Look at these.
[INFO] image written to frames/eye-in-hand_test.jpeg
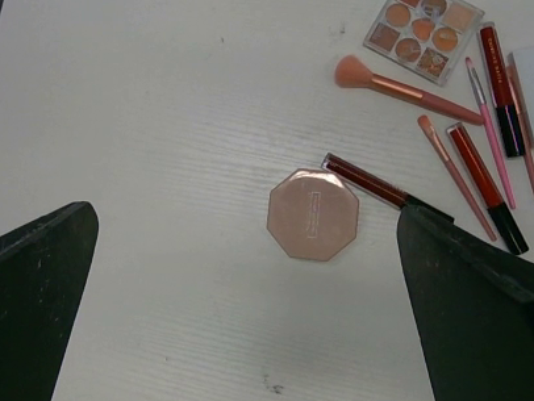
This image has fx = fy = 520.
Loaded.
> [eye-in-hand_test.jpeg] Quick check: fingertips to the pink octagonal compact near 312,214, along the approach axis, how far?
roughly 11.4 cm
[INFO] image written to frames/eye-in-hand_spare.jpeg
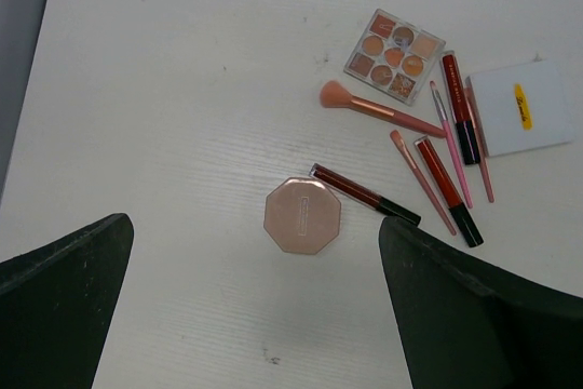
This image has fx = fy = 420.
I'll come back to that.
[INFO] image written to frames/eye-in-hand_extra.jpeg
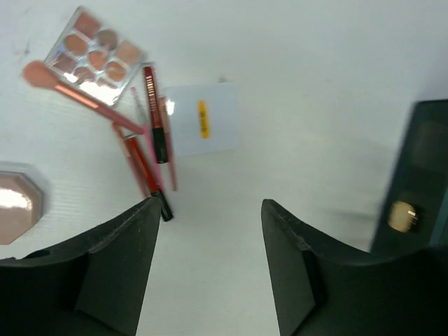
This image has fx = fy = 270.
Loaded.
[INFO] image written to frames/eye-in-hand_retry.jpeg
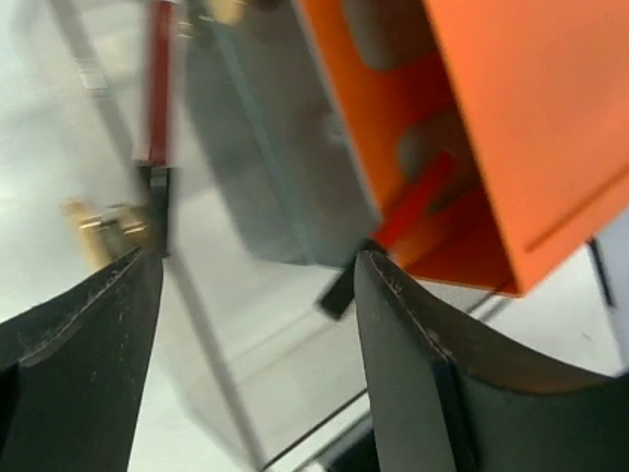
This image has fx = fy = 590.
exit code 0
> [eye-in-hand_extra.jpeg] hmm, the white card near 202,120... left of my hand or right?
left
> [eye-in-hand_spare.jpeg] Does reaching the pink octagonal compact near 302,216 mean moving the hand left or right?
right
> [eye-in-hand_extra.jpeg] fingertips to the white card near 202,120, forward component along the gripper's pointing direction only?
roughly 15.1 cm
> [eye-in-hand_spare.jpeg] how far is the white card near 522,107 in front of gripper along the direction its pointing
roughly 19.5 cm
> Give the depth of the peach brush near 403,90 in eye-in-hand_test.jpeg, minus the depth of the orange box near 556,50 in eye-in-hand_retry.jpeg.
14.1 cm
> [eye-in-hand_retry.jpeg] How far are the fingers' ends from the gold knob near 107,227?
roughly 5.5 cm
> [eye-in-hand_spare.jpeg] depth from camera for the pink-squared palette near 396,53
roughly 38.1 cm
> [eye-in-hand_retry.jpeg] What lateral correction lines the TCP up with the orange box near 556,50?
12.1 cm right
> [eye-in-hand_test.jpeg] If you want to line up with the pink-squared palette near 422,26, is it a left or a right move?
right
